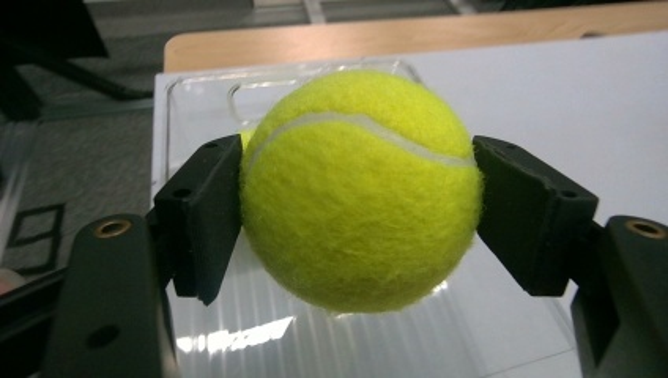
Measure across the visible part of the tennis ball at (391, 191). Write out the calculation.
Actual size: about 6.6 cm
Opposite edges: (241, 191), (481, 191)
Apparent size = 481 - 241 = 240 px
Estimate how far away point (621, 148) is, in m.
0.31
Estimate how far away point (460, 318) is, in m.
0.21
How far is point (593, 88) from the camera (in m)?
0.36
